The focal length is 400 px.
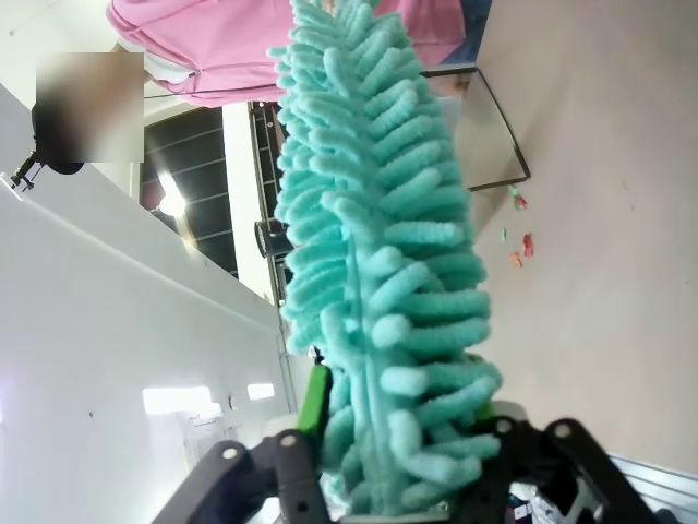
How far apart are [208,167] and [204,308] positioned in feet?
9.273

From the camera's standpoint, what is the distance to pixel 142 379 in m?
2.285

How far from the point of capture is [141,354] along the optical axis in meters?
2.333

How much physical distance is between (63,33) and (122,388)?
2908 millimetres

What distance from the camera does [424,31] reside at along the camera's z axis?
616 mm

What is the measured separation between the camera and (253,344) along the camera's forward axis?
4377 mm

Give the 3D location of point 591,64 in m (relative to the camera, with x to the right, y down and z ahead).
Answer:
(0.222, -0.192, 0.289)

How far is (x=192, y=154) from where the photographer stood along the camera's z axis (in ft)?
17.762

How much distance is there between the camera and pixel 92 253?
2.030m

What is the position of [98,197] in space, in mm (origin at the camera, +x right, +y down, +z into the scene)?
(-1641, -467, 2141)

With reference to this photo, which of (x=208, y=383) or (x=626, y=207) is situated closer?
(x=626, y=207)

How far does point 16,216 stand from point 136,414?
138.9cm

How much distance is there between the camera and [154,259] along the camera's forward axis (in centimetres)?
272.1

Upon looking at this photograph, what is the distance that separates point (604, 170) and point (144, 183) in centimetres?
618.2

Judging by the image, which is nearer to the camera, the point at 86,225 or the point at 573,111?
the point at 573,111

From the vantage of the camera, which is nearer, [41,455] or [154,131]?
[41,455]

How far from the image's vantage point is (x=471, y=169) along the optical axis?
0.692 metres

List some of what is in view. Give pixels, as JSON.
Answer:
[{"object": "teal duster", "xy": [376, 262]}]
